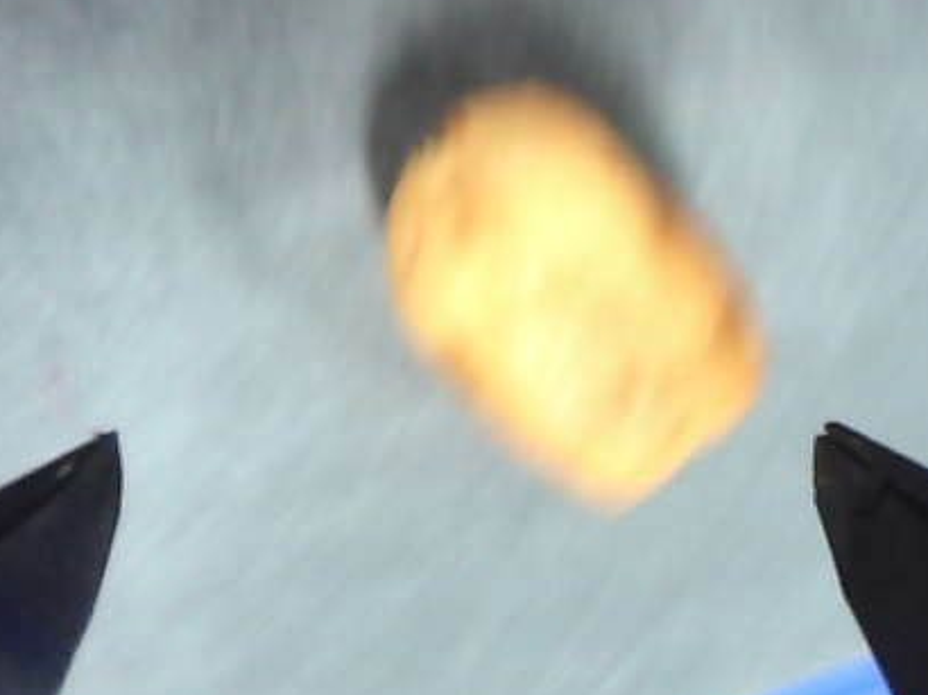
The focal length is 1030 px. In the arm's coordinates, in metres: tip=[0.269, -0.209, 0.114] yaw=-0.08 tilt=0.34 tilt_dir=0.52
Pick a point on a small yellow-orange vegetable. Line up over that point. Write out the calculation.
Small yellow-orange vegetable: pixel (553, 277)
Going straight down, the gripper lands at: (341, 299)
Offset right in the picture ~ 0.030 m
Offset up in the picture ~ 0.013 m
Picture right, in the arm's axes = (cos(yaw), sin(yaw)) = (cos(-0.08), sin(-0.08)) = (0.997, -0.080)
Picture up, in the arm's axes = (-sin(yaw), cos(yaw)) = (0.080, 0.997)
Move = offset right * picture right + offset up * picture up = 0.030 * (0.997, -0.080) + 0.013 * (0.080, 0.997) = (0.031, 0.011) m
New position = tip + move = (0.269, -0.209) + (0.031, 0.011) = (0.300, -0.198) m
Distance to move = sqrt(0.031**2 + 0.011**2) = 0.033 m
Already lined up (within 0.02 m)? 0.033 >= 0.02, so no
